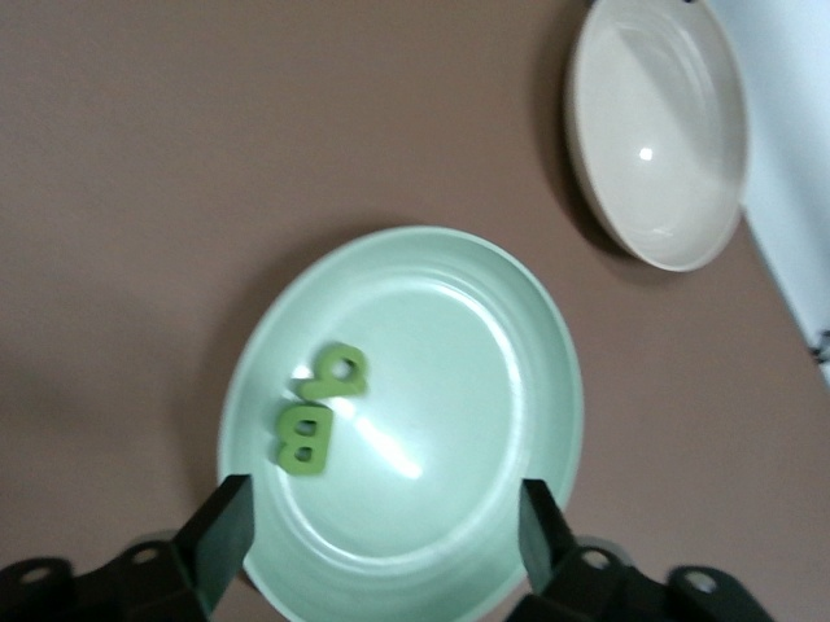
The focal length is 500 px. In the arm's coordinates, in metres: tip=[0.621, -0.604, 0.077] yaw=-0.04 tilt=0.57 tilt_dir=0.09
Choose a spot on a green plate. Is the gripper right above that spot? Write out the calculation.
Green plate: at (402, 534)
Spot straight below the gripper: (310, 454)
Offset right in the image ~ 0.049 m
Offset up in the image ~ -0.052 m
Image right, in the arm's axes = (cos(yaw), sin(yaw)) = (cos(-0.04), sin(-0.04)) = (0.999, -0.040)
Image up, in the arm's axes = (-sin(yaw), cos(yaw)) = (0.040, 0.999)
Move = offset right * image right + offset up * image up = 0.049 * (0.999, -0.040) + (-0.052) * (0.040, 0.999) = (0.047, -0.054) m
Goal = tip + move = (0.621, -0.604) + (0.047, -0.054) = (0.668, -0.658) m
Length of the move = sqrt(0.047**2 + (-0.054)**2) = 0.072 m
Lined up (within 0.02 m)? 0.072 >= 0.02, so no
